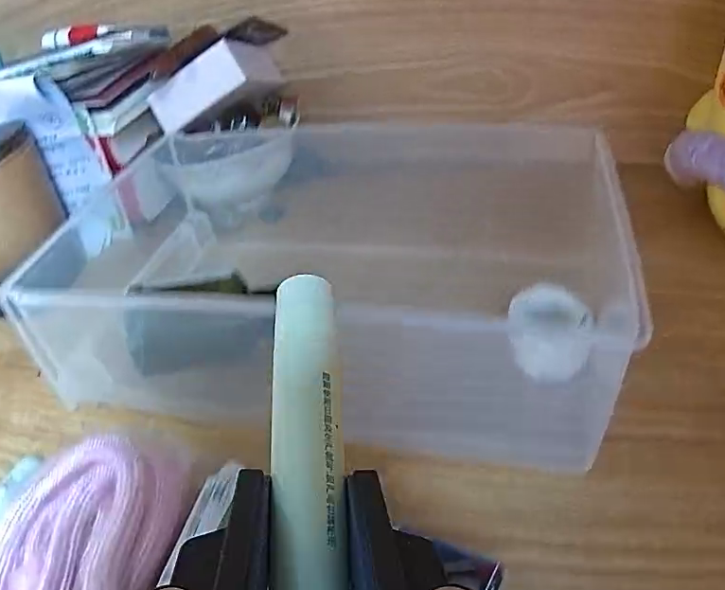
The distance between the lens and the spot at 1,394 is 0.288 metres.
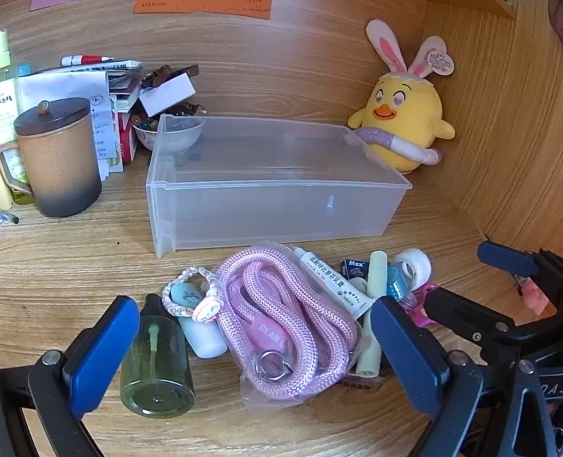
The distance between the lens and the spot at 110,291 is 0.194 metres.
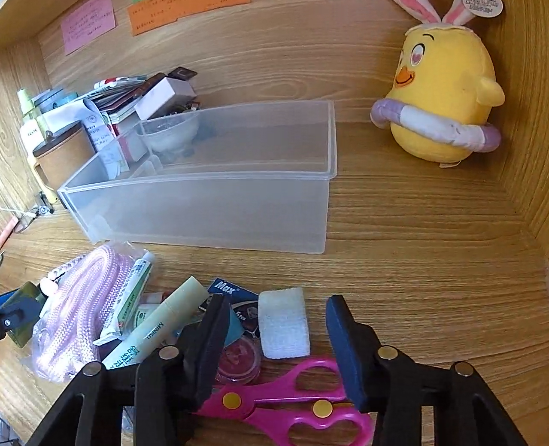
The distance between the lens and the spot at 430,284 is 0.164 metres.
